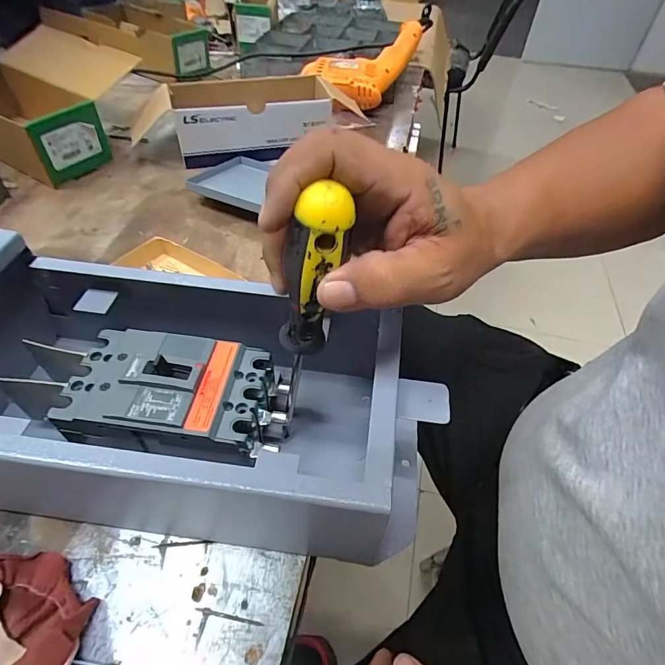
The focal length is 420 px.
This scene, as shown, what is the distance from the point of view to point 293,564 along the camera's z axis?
279 mm

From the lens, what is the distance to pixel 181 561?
0.28 m

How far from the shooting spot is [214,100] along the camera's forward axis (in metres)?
0.65

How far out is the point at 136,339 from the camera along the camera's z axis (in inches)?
11.91

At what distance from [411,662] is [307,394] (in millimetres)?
208

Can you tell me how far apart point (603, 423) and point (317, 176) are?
9.06 inches

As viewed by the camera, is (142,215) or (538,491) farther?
(142,215)

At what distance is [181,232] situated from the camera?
0.51 metres

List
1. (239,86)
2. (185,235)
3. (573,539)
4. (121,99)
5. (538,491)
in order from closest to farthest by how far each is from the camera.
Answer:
(573,539) < (538,491) < (185,235) < (239,86) < (121,99)

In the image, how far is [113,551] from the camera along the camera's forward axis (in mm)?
282

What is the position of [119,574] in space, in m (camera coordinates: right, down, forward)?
(-0.138, 0.156, 0.273)

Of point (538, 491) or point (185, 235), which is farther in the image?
point (185, 235)

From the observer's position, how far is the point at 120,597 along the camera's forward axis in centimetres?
26.4

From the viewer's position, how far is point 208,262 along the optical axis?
451mm

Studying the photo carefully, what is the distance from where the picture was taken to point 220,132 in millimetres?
587

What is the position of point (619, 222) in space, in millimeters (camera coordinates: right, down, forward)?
(215, -82, 316)

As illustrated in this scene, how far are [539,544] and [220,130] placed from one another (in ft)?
1.95

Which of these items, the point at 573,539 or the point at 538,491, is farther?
the point at 538,491

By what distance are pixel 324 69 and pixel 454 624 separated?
0.79m

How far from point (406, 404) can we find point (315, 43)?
0.90 metres

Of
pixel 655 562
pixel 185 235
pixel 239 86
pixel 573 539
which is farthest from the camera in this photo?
pixel 239 86

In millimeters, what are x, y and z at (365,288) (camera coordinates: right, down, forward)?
(16, -21, 200)

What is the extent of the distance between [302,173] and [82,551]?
11.03 inches
